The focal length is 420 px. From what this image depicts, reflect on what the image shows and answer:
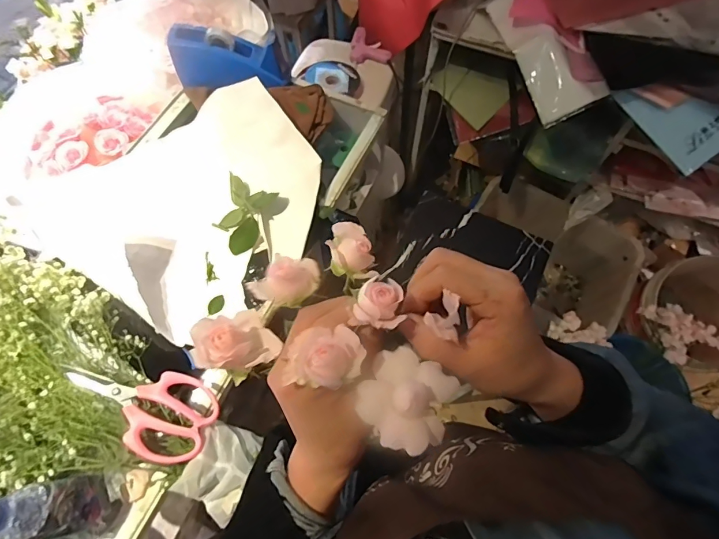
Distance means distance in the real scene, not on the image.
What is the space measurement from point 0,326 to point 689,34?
4.580ft

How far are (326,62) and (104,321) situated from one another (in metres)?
0.895

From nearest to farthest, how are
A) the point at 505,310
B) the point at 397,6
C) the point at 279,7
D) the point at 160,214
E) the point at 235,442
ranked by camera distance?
1. the point at 505,310
2. the point at 235,442
3. the point at 160,214
4. the point at 397,6
5. the point at 279,7

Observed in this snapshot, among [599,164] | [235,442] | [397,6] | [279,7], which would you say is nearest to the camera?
[235,442]

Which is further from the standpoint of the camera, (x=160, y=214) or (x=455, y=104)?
(x=455, y=104)

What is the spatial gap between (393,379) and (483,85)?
1.098m

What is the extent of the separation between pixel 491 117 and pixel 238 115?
2.382ft

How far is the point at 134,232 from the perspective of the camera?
68.4 cm

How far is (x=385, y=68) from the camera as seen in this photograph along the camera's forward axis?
3.798 ft

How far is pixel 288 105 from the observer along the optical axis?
2.562 ft

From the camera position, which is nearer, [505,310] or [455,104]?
[505,310]

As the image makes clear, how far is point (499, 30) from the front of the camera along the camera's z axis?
965 millimetres

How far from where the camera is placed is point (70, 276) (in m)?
0.614

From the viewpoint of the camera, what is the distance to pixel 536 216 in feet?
4.818

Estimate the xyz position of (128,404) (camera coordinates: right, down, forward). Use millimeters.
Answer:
(-298, 175, 537)

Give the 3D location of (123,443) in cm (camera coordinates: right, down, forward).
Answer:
(-30.5, 22.4, 53.5)

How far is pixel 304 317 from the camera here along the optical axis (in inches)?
10.39

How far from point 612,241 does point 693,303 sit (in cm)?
44.1

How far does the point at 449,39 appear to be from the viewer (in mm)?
996

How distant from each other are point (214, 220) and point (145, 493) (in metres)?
0.414

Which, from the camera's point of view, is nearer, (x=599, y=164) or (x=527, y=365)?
(x=527, y=365)

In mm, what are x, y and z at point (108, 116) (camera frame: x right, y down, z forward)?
(-586, -358, 970)

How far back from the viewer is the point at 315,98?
31.58 inches
